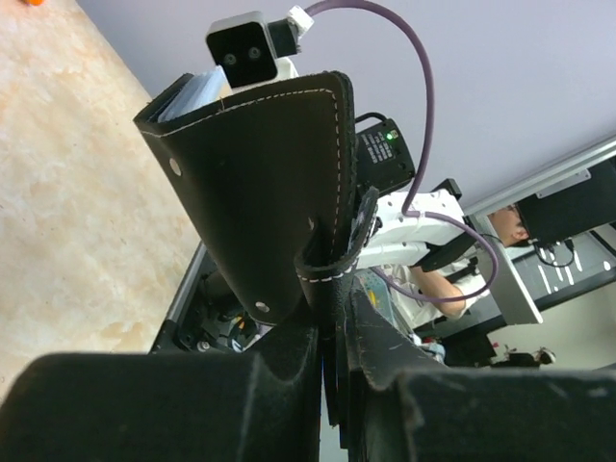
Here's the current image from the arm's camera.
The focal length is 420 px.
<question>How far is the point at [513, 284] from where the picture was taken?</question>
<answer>roughly 962 millimeters</answer>
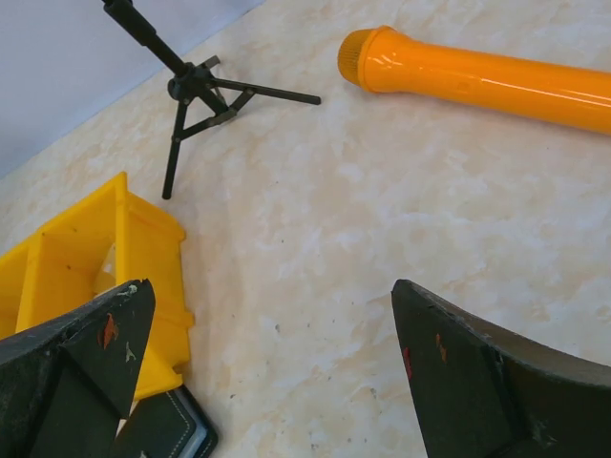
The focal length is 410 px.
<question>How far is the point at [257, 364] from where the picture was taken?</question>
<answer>roughly 301 millimeters</answer>
